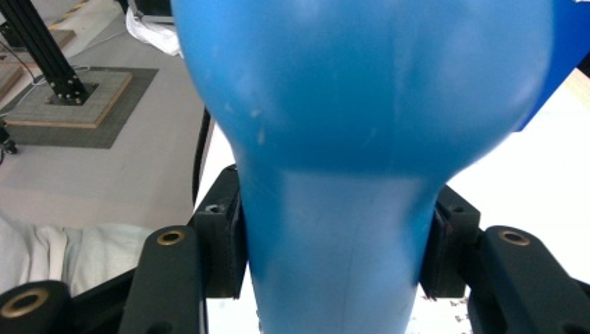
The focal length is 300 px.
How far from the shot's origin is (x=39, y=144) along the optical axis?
125.5 centimetres

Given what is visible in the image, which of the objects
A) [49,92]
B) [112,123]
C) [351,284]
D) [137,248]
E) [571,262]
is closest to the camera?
[351,284]

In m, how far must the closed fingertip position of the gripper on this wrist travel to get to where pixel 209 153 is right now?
0.254

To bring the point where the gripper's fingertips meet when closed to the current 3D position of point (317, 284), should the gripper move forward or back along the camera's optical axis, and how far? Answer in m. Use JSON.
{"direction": "back", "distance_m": 0.035}

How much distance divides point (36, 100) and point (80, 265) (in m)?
1.469

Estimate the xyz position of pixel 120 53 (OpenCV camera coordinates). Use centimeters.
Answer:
(-100.4, -66.2, 173.6)

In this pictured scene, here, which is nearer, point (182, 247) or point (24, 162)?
point (182, 247)

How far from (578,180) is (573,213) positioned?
0.177ft

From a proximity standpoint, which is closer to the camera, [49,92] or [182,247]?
[182,247]

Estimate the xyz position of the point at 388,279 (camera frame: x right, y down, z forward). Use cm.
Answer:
(2.5, 2.9, 7.8)

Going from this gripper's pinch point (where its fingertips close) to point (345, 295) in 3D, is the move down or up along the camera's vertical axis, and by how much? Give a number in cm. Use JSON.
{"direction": "down", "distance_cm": 2.5}

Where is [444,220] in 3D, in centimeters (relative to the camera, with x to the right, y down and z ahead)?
(3.9, 1.4, 7.8)

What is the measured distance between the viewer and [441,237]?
7.7 centimetres

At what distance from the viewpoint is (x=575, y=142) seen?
1.207ft

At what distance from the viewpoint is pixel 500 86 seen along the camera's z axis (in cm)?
4.6

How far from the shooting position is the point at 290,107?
4.9 cm

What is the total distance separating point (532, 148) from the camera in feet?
1.182

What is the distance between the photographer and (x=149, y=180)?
3.756ft

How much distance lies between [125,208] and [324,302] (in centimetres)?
116.0

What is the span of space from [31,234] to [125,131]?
1.063m

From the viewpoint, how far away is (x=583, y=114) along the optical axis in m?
0.407

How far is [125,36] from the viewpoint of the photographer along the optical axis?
186.9 centimetres

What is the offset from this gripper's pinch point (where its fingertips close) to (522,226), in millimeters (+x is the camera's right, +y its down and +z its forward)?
(211, 48, 176)

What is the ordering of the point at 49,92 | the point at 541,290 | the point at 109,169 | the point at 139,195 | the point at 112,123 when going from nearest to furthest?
the point at 541,290, the point at 139,195, the point at 109,169, the point at 112,123, the point at 49,92

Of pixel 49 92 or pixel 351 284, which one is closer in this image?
pixel 351 284

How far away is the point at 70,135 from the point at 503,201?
154.1 centimetres

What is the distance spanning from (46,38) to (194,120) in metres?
0.657
